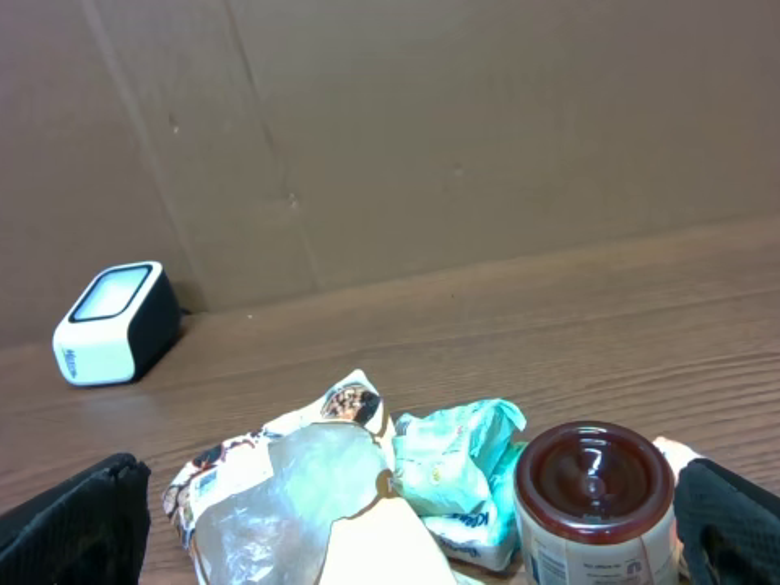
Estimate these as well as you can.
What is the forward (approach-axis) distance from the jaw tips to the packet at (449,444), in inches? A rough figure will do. 7 inches
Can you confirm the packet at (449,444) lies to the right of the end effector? yes
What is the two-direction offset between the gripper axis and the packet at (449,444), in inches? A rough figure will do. right by 1 inch, then down by 5 inches
